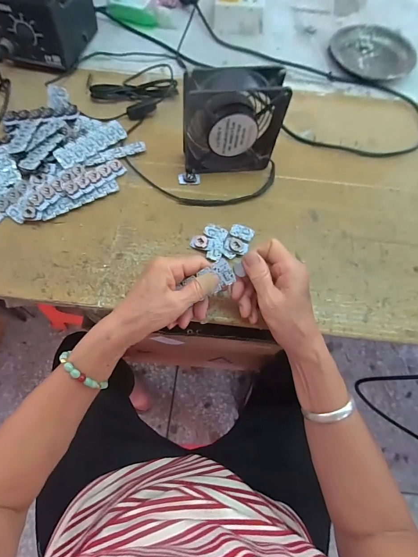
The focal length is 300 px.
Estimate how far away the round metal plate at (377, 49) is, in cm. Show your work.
Opposite edges: (329, 40), (416, 63)
Real span ≈ 15.9 cm
Span in pixels = √((416 − 329)² + (63 − 40)²) = 90 px
Depth = focal length × real span / span in pixels = 300 × 15.9 / 90 = 53.0 cm
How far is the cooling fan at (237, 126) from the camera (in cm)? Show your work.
Opposite edges: (183, 97), (291, 97)
Real span ≈ 13.8 cm
Span in pixels = 291 − 183 = 108 px
Depth = focal length × real span / span in pixels = 300 × 13.8 / 108 = 38.3 cm
